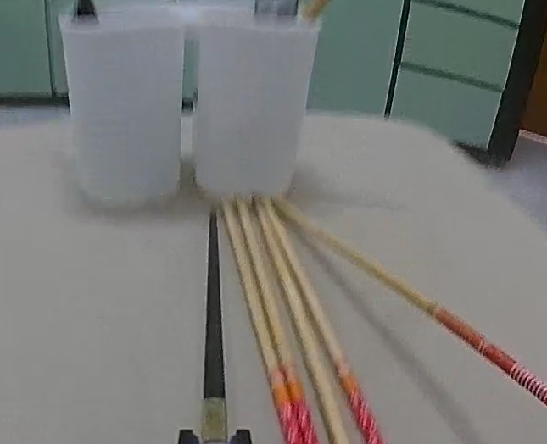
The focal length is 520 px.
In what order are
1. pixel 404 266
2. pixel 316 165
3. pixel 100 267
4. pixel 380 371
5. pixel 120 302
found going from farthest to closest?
pixel 316 165, pixel 404 266, pixel 100 267, pixel 120 302, pixel 380 371

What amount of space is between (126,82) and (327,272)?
0.157 m

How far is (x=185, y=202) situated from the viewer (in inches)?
13.40

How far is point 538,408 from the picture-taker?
0.222m

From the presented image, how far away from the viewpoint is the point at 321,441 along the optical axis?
197mm

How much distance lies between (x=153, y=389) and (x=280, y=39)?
0.201m

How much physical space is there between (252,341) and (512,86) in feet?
5.494

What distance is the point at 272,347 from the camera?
23.8 cm

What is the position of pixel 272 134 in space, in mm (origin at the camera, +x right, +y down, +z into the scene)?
(0, -56, 328)

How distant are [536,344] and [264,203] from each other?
0.191 metres

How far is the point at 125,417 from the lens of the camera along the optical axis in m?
0.196

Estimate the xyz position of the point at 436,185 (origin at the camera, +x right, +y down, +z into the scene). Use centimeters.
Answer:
(13.1, -3.2, 40.8)

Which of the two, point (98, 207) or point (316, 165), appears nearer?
point (98, 207)

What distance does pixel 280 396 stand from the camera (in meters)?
0.213

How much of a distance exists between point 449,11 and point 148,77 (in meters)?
1.506

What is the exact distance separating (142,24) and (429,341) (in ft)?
0.737

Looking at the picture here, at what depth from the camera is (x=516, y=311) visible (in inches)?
11.21

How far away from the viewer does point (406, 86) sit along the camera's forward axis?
5.481 feet

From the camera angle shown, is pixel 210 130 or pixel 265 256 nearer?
pixel 265 256

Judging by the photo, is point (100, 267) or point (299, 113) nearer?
point (100, 267)

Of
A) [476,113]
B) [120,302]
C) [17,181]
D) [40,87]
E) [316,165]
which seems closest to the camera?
[120,302]

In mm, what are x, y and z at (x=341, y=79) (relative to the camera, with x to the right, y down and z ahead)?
(230, -480, 1691)

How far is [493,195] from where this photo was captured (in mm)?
412
